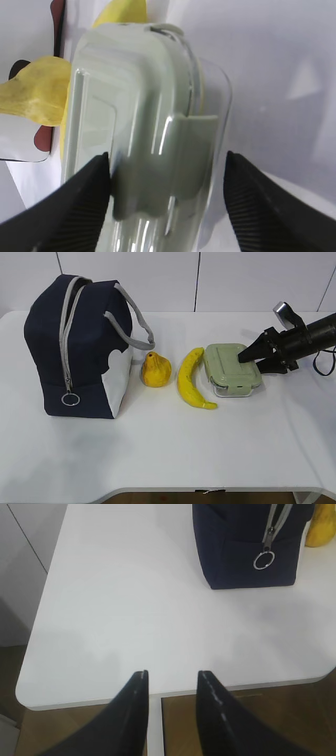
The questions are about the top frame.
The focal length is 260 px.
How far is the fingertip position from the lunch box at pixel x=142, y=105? 4.3 cm
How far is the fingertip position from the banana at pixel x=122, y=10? 11.7 cm
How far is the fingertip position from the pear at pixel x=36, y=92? 18.2 cm
